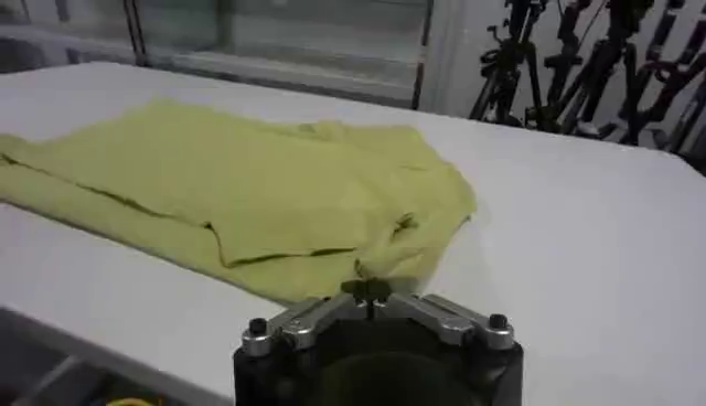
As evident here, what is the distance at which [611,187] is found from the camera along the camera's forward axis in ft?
1.520

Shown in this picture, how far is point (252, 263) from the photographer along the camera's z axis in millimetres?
283

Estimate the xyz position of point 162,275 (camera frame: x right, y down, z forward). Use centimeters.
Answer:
(-14.5, 4.8, 27.0)

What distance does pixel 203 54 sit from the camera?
4.467ft

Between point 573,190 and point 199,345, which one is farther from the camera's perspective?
point 573,190

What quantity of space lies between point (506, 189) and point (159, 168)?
401 millimetres

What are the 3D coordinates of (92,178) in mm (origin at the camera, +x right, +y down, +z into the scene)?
(-278, -34, 380)

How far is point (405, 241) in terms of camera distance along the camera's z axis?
1.052 ft

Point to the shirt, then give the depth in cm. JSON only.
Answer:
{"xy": [254, 177], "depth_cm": 40.2}

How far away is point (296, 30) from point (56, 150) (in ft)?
4.111

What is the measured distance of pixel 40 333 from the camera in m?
0.231

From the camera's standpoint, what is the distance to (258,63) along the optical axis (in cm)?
127.2

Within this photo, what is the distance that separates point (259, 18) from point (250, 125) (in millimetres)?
1225

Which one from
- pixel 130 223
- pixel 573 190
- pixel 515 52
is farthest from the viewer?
pixel 515 52

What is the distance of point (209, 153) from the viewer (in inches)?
17.43

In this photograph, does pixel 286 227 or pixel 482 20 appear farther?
pixel 482 20

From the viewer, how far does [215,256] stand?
28.8cm

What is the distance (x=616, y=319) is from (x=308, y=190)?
288 millimetres
